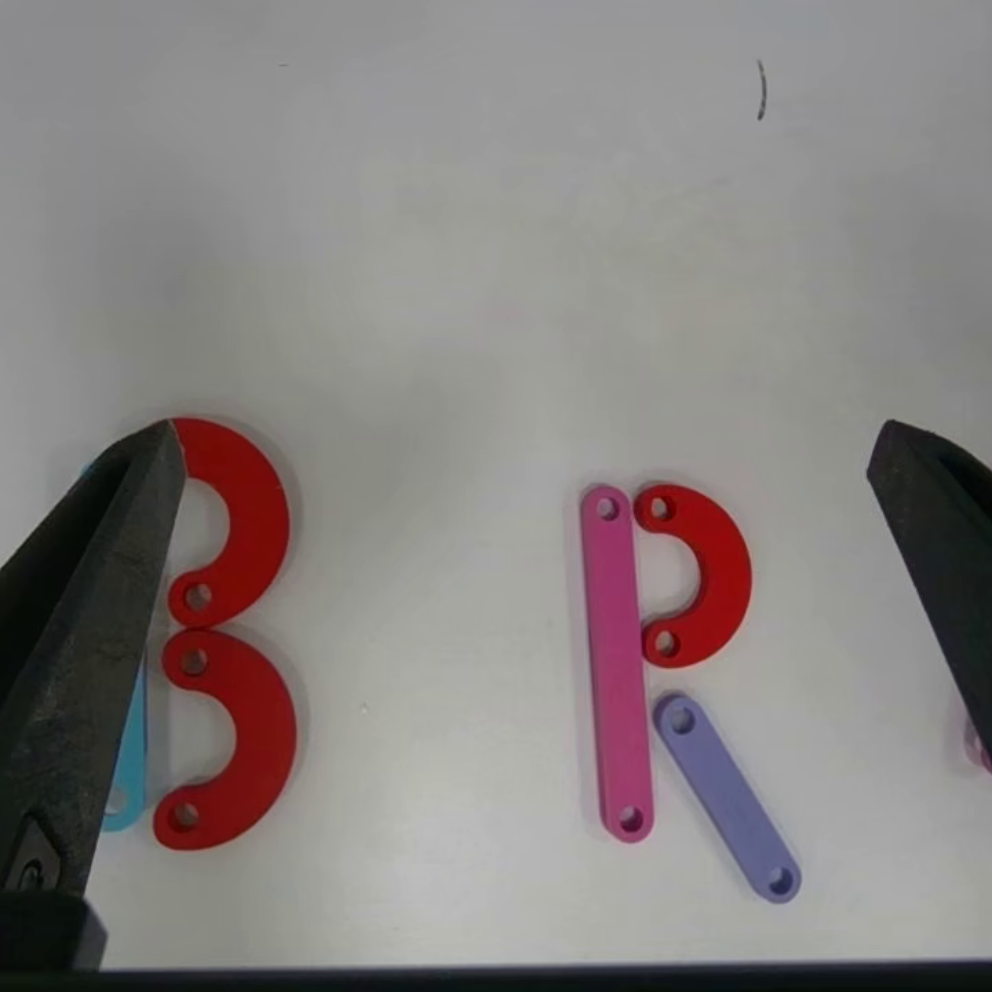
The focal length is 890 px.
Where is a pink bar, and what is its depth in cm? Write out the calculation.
Position in the image: (605, 511)
Opposite edges: (604, 486), (629, 842)
Size in pixels = √((629 - 604)² + (842 - 486)²) = 357 px
Physical size ≈ 13.1 cm
Distance = focal length × physical size / size in pixels = 890 × 13.1 / 357 = 32.7 cm
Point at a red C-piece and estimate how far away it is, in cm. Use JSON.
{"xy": [673, 511], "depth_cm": 34.3}
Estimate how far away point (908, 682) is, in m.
0.356
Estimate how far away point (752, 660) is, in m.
0.345
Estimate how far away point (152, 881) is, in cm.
29.5
